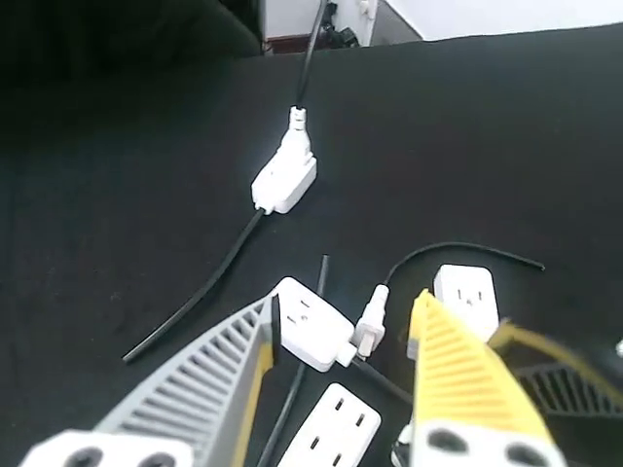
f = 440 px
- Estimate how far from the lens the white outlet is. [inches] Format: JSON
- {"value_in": 9.3}
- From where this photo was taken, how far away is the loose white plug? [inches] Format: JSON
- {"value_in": 9.5}
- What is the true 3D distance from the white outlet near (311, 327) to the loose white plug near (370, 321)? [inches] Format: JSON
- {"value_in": 1.3}
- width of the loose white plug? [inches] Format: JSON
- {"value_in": 0.5}
